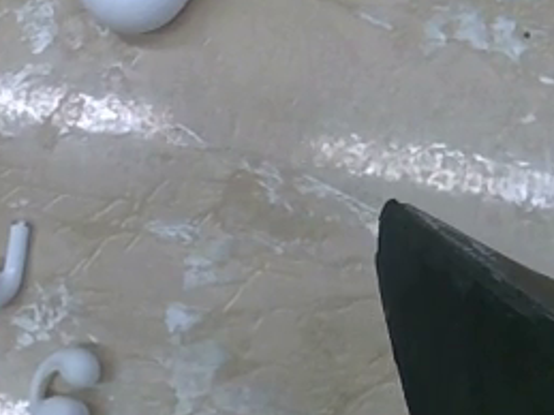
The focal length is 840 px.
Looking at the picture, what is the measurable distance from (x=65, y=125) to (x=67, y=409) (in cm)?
9.2

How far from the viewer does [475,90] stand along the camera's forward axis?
263 millimetres

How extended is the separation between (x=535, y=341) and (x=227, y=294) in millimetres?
176

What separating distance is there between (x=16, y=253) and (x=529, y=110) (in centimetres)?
16.5

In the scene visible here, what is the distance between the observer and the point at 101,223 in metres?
0.273

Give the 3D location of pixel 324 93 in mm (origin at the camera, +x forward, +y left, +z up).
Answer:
(268, -14, 36)

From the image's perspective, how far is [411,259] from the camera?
5.35 inches

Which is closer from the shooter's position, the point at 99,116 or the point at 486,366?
the point at 486,366

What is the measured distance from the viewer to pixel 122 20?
26.1 centimetres

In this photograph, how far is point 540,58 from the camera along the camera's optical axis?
0.857 ft

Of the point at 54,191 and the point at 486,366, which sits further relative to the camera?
the point at 54,191

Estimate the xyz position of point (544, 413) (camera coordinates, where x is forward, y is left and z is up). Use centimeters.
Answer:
(9.5, -2.7, -2.1)

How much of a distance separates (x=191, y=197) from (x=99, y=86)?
5.0cm

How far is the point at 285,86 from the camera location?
27.0cm

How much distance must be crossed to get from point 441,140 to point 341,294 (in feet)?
0.181

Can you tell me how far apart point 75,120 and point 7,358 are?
0.268 ft

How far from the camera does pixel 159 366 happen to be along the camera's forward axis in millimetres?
266

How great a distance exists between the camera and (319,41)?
270 mm

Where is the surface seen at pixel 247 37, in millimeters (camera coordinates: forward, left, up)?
(273, 10, 55)

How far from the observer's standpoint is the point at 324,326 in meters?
0.261
